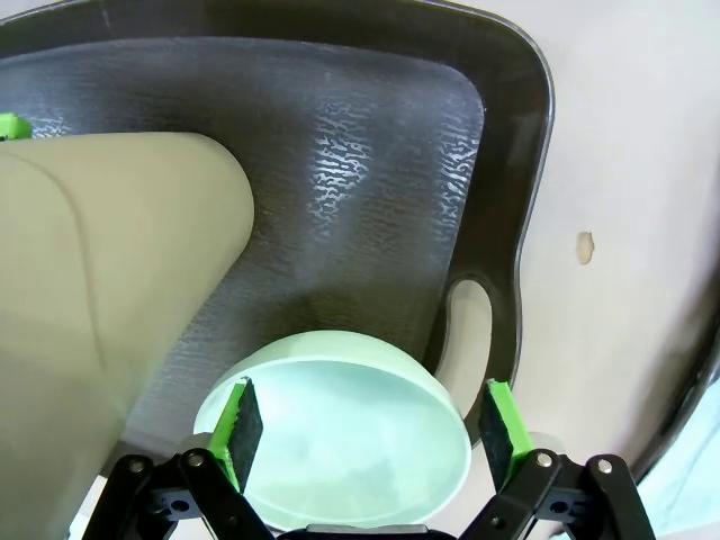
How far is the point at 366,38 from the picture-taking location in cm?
13.7

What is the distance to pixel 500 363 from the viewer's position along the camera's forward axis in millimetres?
157

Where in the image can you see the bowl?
(350, 416)

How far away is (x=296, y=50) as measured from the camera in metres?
0.145

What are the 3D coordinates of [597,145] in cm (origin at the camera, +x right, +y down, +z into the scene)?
(10.3, -5.8, 15.2)

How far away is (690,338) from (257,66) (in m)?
0.267

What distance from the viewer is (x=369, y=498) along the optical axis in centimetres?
17.4

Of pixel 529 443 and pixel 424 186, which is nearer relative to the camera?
pixel 529 443

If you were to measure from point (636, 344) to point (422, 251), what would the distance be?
13.4 cm

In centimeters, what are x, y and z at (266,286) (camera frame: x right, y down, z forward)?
(-4.4, 0.3, 18.4)

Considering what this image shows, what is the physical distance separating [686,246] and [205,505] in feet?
0.756

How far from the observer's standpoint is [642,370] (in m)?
0.193

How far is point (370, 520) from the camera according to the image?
17.0cm

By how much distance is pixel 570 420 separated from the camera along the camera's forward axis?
209 millimetres

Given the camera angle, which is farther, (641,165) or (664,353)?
(664,353)

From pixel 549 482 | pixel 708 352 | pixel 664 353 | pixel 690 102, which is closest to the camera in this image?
pixel 549 482

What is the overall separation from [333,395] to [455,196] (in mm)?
100

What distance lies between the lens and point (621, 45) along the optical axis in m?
0.133
